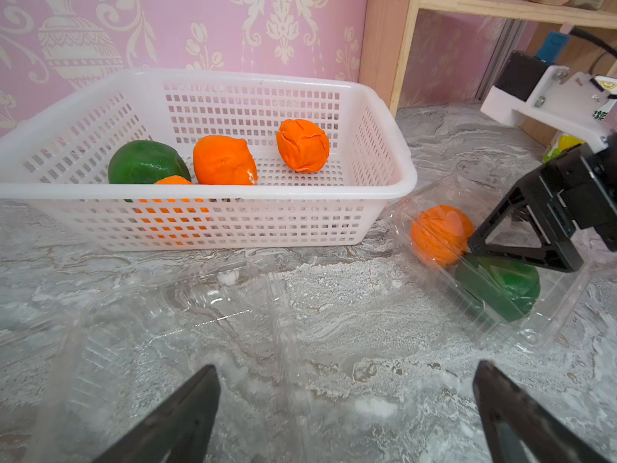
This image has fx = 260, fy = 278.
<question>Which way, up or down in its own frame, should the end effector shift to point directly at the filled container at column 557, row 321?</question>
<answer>down</answer>
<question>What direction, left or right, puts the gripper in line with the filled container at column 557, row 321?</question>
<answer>right</answer>
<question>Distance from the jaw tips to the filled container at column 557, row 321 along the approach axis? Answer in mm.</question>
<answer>139</answer>
